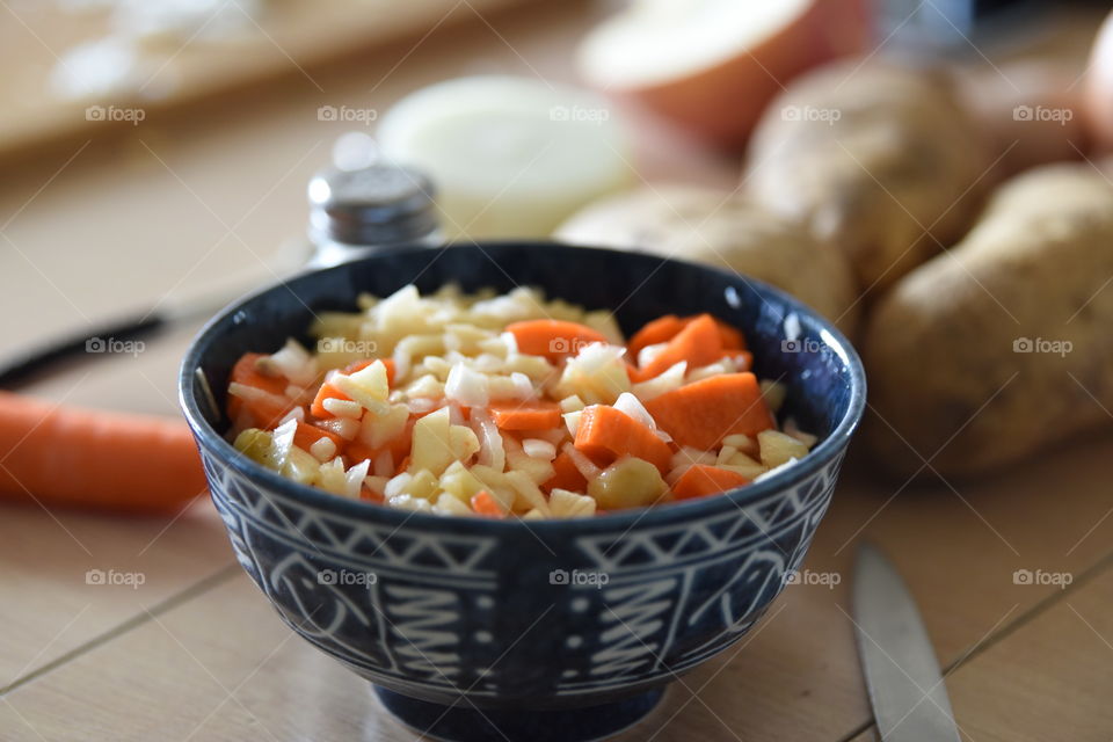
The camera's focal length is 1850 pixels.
### Quick one: depth of the salt shaker @ (x=369, y=212)?
a: 0.169 m b: 0.306 m c: 1.000 m d: 0.553 m
d

### Along its longest axis, how long is the chopped vegetable salad @ (x=510, y=407)?
a: 0.130 m b: 0.036 m c: 0.068 m
a

### How far from the bowl rim @ (x=475, y=523) is the raw potato @ (x=721, y=241)?
a: 0.194 m b: 0.120 m c: 0.313 m d: 0.504 m
a

### What's the overall length of the bowl rim @ (x=475, y=523)?
a: 0.068 m b: 0.133 m
b

### Can you tell how far the bowl rim @ (x=475, y=523) is from the camera?
a: 0.569 m b: 0.352 m c: 0.218 m
b

